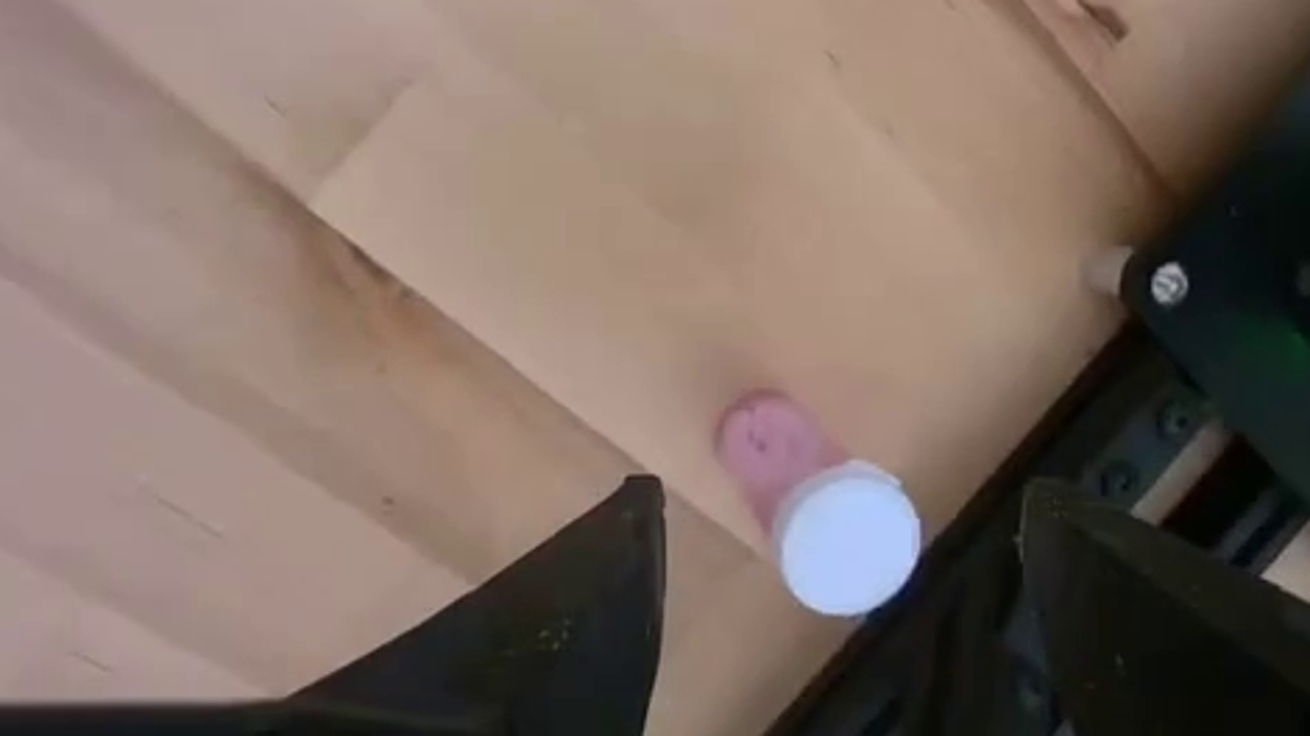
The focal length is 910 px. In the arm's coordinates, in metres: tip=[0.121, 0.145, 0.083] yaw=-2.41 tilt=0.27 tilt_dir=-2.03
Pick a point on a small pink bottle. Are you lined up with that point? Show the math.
Small pink bottle: pixel (815, 511)
Where the gripper would land: (704, 319)
Gap right in the picture ~ 0.008 m
Gap up in the picture ~ -0.019 m
Picture right, in the arm's axes = (cos(yaw), sin(yaw)) = (cos(-2.41), sin(-2.41)) = (-0.744, -0.668)
Picture up, in the arm's axes = (-sin(yaw), cos(yaw)) = (0.668, -0.744)
Move = gap right * picture right + gap up * picture up = 0.008 * (-0.744, -0.668) + (-0.019) * (0.668, -0.744) = (-0.019, 0.009) m
New position = tip + move = (0.121, 0.145) + (-0.019, 0.009) = (0.102, 0.154) m
Length of the move = sqrt((-0.019)**2 + 0.009**2) = 0.021 m
Lined up (within 0.02 m)? 0.021 >= 0.02, so no
